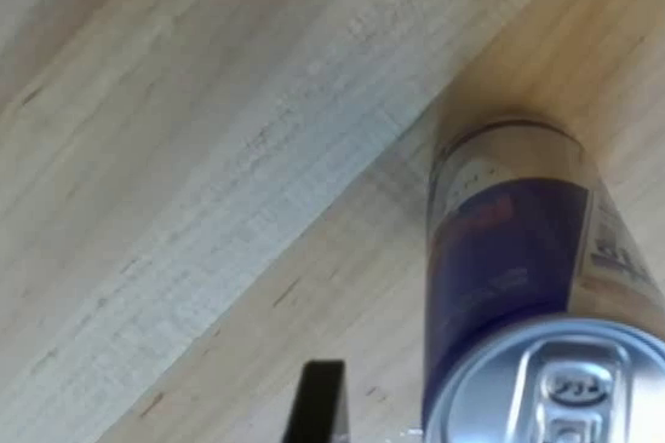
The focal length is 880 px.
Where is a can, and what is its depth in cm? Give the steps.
Location: (568, 414)
Edges: (422, 399), (654, 284)
Span in the image = sqrt((654 - 422)^2 + (399 - 284)^2) = 259 px
Actual span ≈ 4.9 cm
Distance from the camera = focal length * actual span / span in the image = 880 * 4.9 / 259 = 16.6 cm
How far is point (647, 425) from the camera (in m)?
0.157
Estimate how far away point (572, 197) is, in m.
0.199
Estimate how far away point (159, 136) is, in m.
0.272
